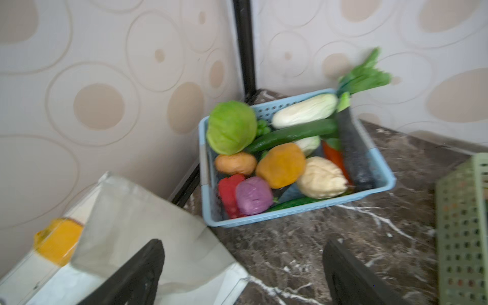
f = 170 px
(1) Which is at less depth: the knobbly pale cauliflower or the long white radish? Answer in JSON.
Solution: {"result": "knobbly pale cauliflower"}
(2) How wide does the hand have to open to take the round leafy cabbage in centimeters? Answer in JSON.
Solution: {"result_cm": 9.1}
(3) In terms of depth, which comes first from the camera: the smooth dark cucumber or the purple onion? Answer in JSON.
Solution: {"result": "purple onion"}
(4) need distance the long white radish at pixel (304, 110) to the knobbly pale cauliflower at pixel (322, 178)
Give it in centimeters. Answer in JSON.
Solution: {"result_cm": 13.0}
(5) Please compute the straight-line distance between the red pepper at pixel (228, 194) and the purple onion at pixel (253, 195). Give it in centimeters. Answer in JSON.
Solution: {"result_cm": 6.9}
(6) camera to the round leafy cabbage distance pls
Give it in centimeters. Answer in JSON.
Solution: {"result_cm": 28.1}
